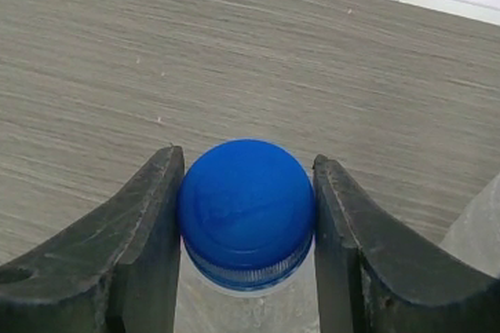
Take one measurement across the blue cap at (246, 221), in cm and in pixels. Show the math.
Physical span: about 3.2 cm
Edges: (246, 139), (246, 289)
Apparent span = 289 - 139 = 150 px
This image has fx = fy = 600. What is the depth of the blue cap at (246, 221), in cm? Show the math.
Depth = focal length * physical span / apparent span = 600 * 3.2 / 150 = 12.8 cm
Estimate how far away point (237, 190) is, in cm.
12.5
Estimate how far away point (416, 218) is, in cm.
37.2
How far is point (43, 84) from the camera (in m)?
0.409
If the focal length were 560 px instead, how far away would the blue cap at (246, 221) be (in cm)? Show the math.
Depth = focal length * physical span / apparent span = 560 * 3.2 / 150 = 11.9 cm
